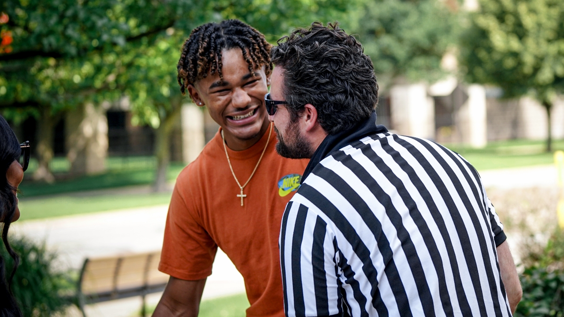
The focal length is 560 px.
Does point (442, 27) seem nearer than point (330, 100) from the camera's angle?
No

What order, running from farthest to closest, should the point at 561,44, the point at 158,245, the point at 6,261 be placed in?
the point at 561,44
the point at 158,245
the point at 6,261

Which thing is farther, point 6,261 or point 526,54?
point 526,54

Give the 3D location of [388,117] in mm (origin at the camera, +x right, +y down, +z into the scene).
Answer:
(6755, -2587, 35594)

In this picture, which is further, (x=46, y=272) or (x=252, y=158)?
(x=46, y=272)

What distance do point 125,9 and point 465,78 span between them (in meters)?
24.8

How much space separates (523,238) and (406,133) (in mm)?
28174

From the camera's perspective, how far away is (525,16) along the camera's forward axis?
78.6 feet

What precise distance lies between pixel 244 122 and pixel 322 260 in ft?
3.64

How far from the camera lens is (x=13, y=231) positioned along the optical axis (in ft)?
20.6

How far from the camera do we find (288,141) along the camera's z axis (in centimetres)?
194

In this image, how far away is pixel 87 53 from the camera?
504cm

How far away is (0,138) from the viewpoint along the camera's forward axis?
1.88 meters

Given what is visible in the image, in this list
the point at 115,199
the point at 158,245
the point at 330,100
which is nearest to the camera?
the point at 330,100

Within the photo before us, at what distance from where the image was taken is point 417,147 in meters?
1.77

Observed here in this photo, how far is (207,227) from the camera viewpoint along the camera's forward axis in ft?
8.32

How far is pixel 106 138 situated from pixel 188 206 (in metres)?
29.7

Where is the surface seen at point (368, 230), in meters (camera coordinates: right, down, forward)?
(0.24, 0.20, 1.58)

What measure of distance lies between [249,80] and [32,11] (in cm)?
291

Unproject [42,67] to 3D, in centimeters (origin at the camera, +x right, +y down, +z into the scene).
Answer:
(-263, -101, 617)

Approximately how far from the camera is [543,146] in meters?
29.5

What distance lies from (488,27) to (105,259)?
922 inches

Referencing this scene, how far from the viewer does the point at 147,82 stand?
5.84m
